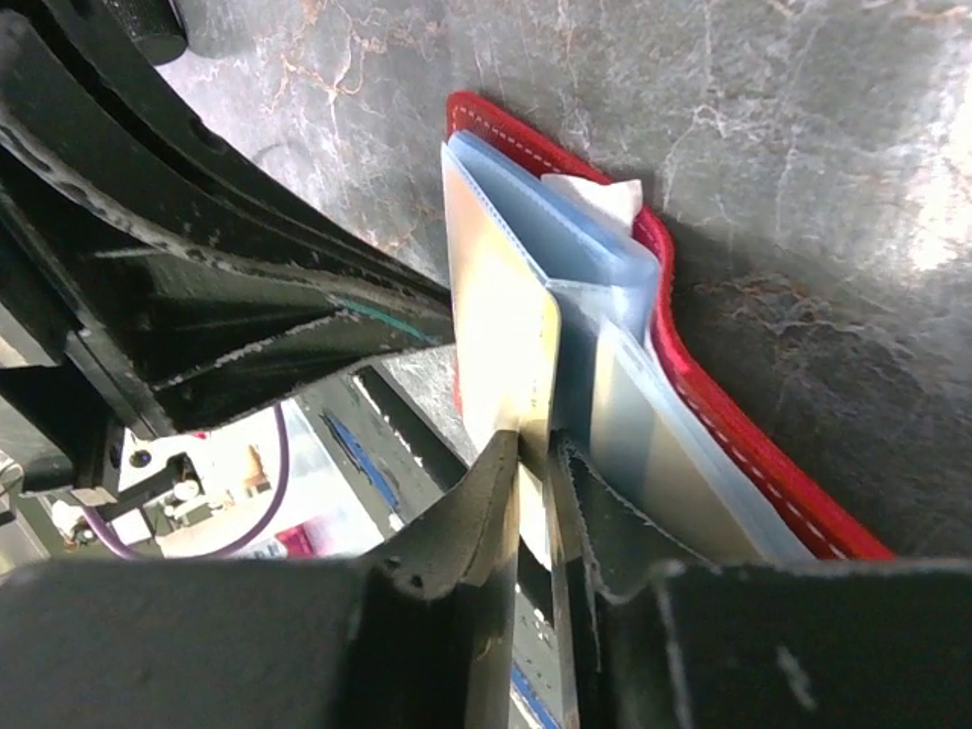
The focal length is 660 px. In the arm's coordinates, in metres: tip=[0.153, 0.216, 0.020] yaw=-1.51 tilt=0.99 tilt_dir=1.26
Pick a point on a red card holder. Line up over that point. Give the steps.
Red card holder: at (829, 532)
Going straight down, the gripper lands at: (583, 420)
Error right in the picture: about 0.068 m
Error up in the picture: about 0.029 m (measured in the arm's xy plane; from this camera angle, the point appears below the landing spot)
Picture right, in the arm's axes = (cos(yaw), sin(yaw)) = (cos(-1.51), sin(-1.51)) = (0.061, -0.998)
Picture up, in the arm's axes = (-sin(yaw), cos(yaw)) = (0.998, 0.061)
Move = error right * picture right + error up * picture up = 0.068 * (0.061, -0.998) + 0.029 * (0.998, 0.061) = (0.033, -0.066) m
Target = tip + move = (0.153, 0.216) + (0.033, -0.066) = (0.186, 0.150) m
Distance to move = sqrt(0.033^2 + (-0.066)^2) = 0.074 m
Lined up already (within 0.02 m)? 0.074 >= 0.02, so no
